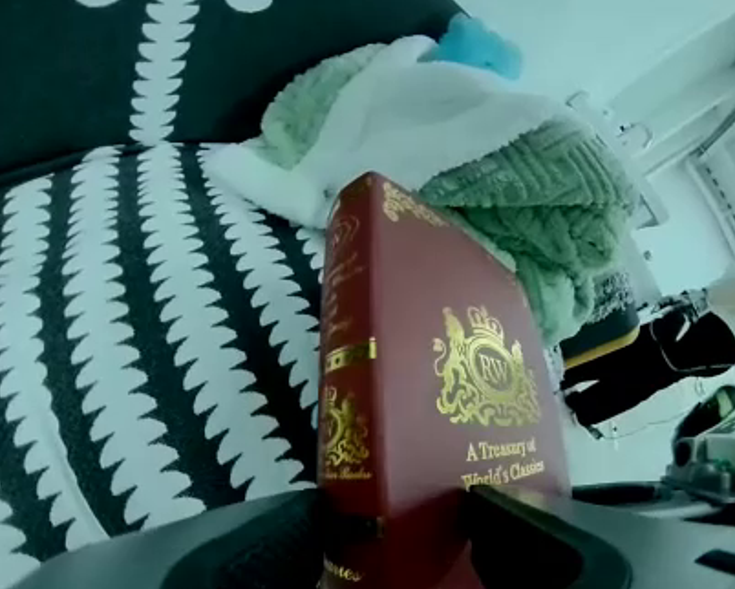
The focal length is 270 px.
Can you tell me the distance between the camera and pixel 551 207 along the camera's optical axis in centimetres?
25.8

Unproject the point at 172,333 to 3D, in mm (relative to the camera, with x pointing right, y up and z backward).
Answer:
(-132, -21, -168)

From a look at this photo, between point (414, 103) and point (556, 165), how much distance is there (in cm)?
14.8

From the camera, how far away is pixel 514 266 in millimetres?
317

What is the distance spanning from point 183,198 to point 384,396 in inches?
10.44

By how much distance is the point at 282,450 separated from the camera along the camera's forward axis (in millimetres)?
159

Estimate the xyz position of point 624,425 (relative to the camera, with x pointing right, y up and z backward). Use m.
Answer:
(1.887, -0.866, -1.371)

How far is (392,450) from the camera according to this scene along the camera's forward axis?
7.4 centimetres

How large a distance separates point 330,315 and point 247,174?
0.221 metres

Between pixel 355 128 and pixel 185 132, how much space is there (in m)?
0.193

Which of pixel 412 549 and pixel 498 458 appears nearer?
pixel 412 549

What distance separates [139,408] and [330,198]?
228 mm

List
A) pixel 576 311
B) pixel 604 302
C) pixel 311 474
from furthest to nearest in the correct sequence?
pixel 604 302 → pixel 576 311 → pixel 311 474

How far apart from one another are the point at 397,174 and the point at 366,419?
0.225m

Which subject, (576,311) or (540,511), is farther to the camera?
(576,311)

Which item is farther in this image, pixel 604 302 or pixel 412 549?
pixel 604 302

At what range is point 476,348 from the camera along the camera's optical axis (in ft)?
0.359

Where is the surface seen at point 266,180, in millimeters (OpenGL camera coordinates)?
(-95, 110, -257)

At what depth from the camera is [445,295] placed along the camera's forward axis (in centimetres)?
11.3

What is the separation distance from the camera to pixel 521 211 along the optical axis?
0.273 meters

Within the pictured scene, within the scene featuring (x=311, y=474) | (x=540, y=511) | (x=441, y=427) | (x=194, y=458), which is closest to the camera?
(x=540, y=511)

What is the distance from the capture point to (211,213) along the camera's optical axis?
0.784 ft

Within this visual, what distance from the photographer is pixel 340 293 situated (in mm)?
103
